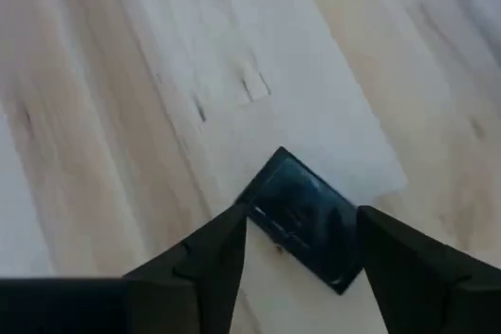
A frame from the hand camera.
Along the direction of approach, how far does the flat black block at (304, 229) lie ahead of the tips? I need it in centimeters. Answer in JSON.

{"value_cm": 2.0}

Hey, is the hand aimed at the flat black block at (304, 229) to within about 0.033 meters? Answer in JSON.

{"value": true}

